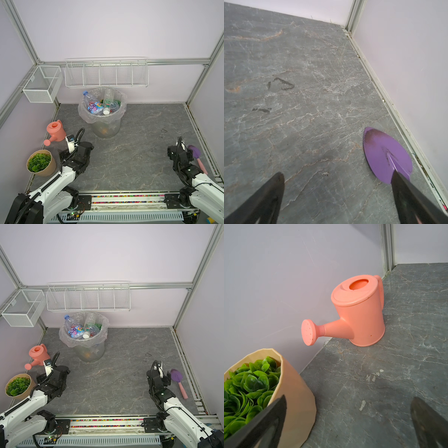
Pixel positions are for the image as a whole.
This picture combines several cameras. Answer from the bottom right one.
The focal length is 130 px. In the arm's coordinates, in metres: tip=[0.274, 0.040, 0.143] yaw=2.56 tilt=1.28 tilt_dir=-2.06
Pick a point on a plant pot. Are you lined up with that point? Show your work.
Plant pot: pixel (297, 398)
Going straight down, the gripper lands at: (371, 439)
Offset right in the image ≈ -0.089 m
Offset up in the image ≈ 0.039 m
Image right, in the arm's axes = (cos(yaw), sin(yaw)) = (cos(2.56), sin(2.56)) = (-0.836, 0.549)
Image up, in the arm's axes = (-sin(yaw), cos(yaw)) = (-0.549, -0.836)
Move = offset right × image right + offset up × image up = -0.089 × (-0.836, 0.549) + 0.039 × (-0.549, -0.836) = (0.053, -0.081) m
Target = tip + move = (0.274, 0.040) + (0.053, -0.081) = (0.327, -0.041) m
Distance to move = √(0.053² + (-0.081)²) = 0.097 m
Lined up (within 0.02 m)? 0.097 ≥ 0.02, so no
